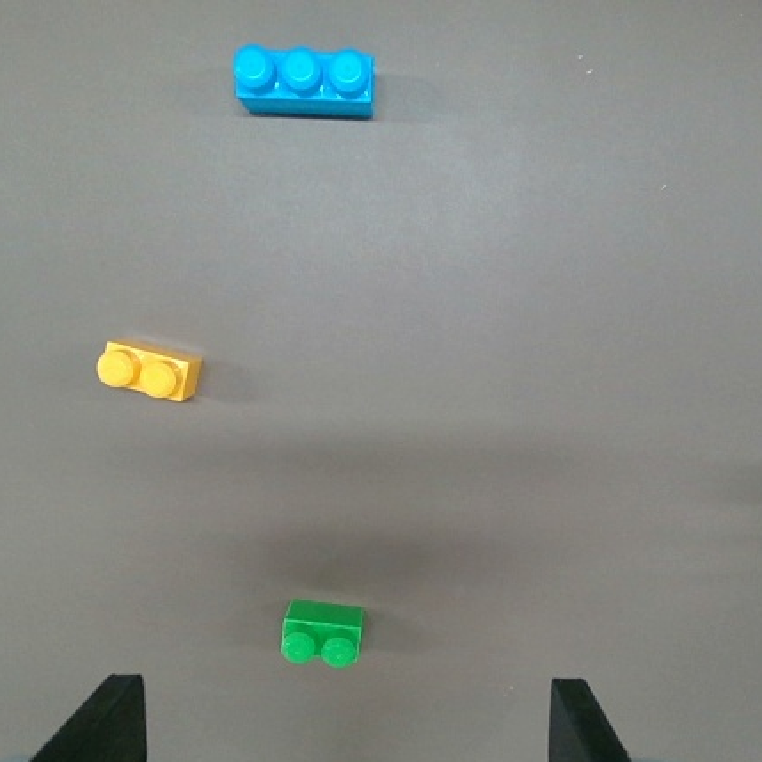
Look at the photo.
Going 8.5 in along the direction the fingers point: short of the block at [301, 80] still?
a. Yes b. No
a. Yes
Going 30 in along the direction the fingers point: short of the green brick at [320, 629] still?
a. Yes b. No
b. No
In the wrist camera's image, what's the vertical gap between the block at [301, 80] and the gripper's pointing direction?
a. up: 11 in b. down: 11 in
a. up: 11 in
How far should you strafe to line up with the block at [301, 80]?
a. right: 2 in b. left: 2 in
b. left: 2 in
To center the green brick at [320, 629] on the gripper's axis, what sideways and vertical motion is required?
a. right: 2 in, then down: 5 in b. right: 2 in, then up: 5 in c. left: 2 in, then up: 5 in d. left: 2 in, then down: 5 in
d. left: 2 in, then down: 5 in
